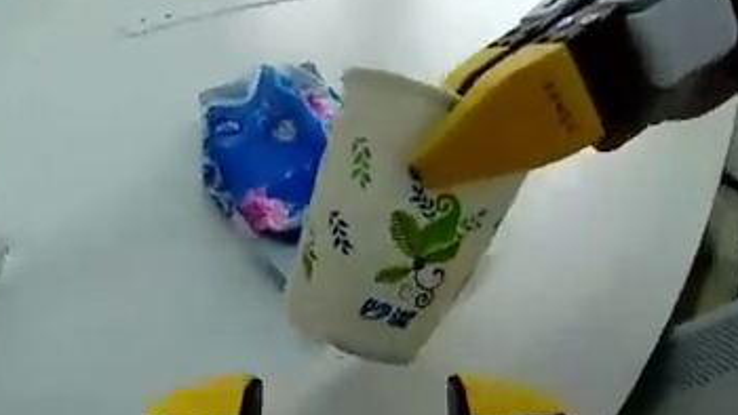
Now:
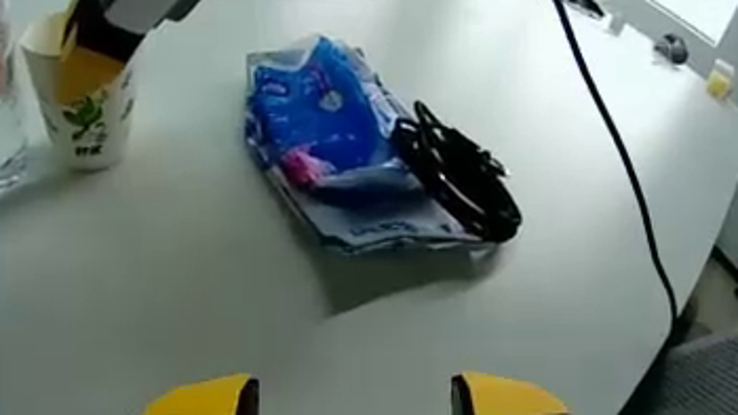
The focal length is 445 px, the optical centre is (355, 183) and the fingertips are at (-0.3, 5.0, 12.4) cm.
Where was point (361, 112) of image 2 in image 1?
[315, 139]
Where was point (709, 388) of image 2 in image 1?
[715, 368]
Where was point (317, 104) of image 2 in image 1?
[271, 136]
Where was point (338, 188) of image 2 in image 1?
[298, 228]
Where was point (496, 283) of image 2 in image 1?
[490, 277]
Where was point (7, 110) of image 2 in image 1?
out of view
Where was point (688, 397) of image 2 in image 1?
[695, 378]
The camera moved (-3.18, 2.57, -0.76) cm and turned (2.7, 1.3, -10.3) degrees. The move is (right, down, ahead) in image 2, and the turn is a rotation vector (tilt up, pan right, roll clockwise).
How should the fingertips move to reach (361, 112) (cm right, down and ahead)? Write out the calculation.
In image 1: (315, 139)
Lens distortion: small
With the camera's turn undone = (315, 139) rotated by (-2.7, -1.3, 10.3) degrees = (312, 153)
Disparity in x = 312 - 361 = -49 px
Pixels from centre = 312 - 355 = -43 px
Depth = (focal length * move right - pixels from centre * move ahead) / disparity = (445 * (-3.18) - (-43) * (-0.76)) / (-49) = (-1415.1 - 32.68) / (-49) = -1447.78 / (-49) = 29.5 cm
Right of the camera = (x - centre x) * depth / focal length = (361 - 355) * 29.5 / 445 = 0.4 cm
Down from the camera = (y - centre y) * depth / focal length = (112 - 183) * 29.5 / 445 = -4.7 cm
From the fingertips = (right, down, depth) - fingertips = (0.4, -4.7, 29.5) - (-0.3, 5.0, 12.4) = (0.7, -9.7, 17.1) cm
Is that point where the fingertips would close? no
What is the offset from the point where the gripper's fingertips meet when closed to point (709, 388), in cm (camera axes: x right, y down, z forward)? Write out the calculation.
In image 1: (715, 368)
Lens distortion: too large to triangulate
Depth by eye: about 18.2 cm
Right of the camera: about 21.4 cm
Down from the camera: about 12.4 cm
From the fingertips = (right, down, depth) - fingertips = (21.4, 12.4, 18.2) - (-0.3, 5.0, 12.4) = (21.7, 7.4, 5.8) cm
Is that point where the fingertips would close? no
